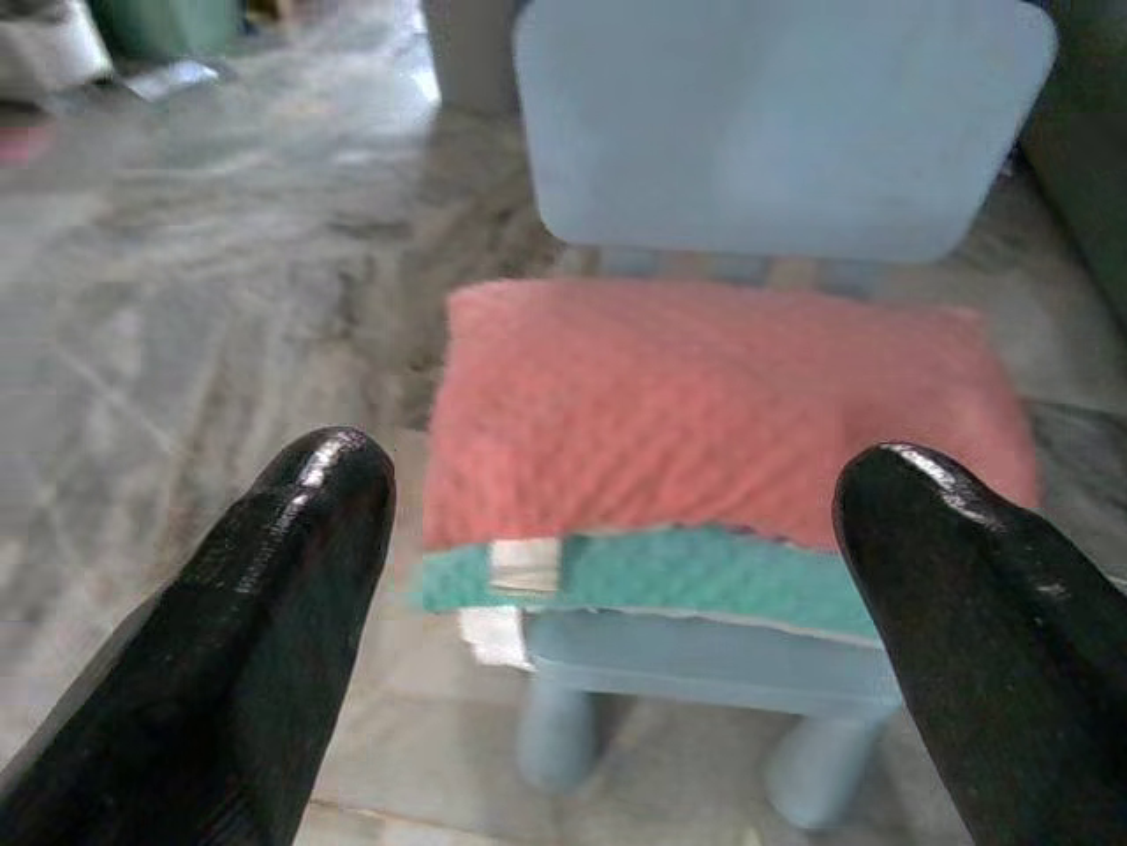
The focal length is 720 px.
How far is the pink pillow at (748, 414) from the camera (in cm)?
51.8
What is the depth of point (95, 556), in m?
0.982
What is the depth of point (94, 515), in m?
1.027
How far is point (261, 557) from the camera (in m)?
0.070
